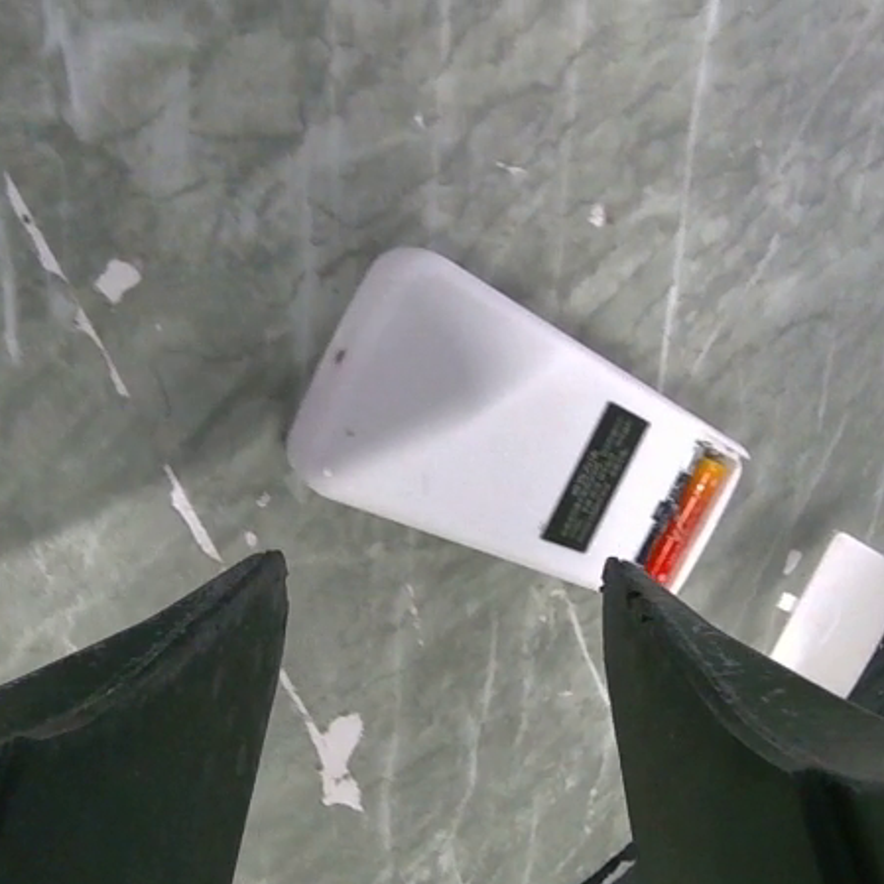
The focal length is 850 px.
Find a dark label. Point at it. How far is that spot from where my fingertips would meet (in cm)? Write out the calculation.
Where the fingertips would meet: at (441, 574), depth ≈ 14.9 cm
Dark label: at (621, 430), depth ≈ 20.9 cm
Ahead = object depth - fingertip depth = 20.9 - 14.9 = 6.0 cm
Right of the fingertips ≈ 4.2 cm
Down from the fingertips ≈ -2.8 cm
Distance = √(ahead² + right² + down²) = √(6.0² + 4.2² + (-2.8)²) = 7.8 cm
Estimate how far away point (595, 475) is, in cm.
21.0
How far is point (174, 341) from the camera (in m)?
0.161
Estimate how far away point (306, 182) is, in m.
0.164
